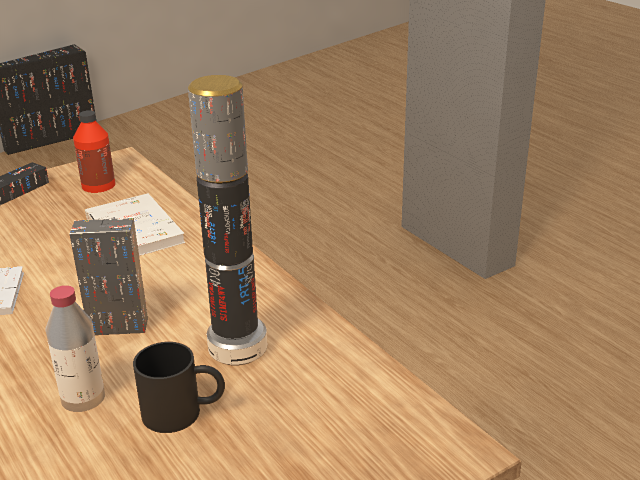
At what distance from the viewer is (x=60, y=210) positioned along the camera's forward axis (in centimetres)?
162.7

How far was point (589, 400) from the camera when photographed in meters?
2.349

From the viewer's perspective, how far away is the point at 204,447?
42.41 inches

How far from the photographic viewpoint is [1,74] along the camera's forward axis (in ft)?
11.957

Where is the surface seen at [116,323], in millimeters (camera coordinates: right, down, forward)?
(-299, 123, 1274)

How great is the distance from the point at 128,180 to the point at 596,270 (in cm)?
178.0

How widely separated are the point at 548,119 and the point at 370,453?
128.50 inches

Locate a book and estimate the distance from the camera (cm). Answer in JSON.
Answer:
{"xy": [147, 221], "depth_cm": 154.4}

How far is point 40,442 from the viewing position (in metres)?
1.090

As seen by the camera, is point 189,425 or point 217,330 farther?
point 217,330

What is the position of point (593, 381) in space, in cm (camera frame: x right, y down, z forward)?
(76.3, 39.5, 241.7)

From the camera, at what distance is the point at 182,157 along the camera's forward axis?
3.755 metres

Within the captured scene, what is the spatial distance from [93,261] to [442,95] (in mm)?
1780

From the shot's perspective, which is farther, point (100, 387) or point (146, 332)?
point (146, 332)

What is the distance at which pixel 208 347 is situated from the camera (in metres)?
1.230

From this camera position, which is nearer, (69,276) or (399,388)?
(399,388)

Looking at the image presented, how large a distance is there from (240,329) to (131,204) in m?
0.505

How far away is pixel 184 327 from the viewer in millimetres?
1298
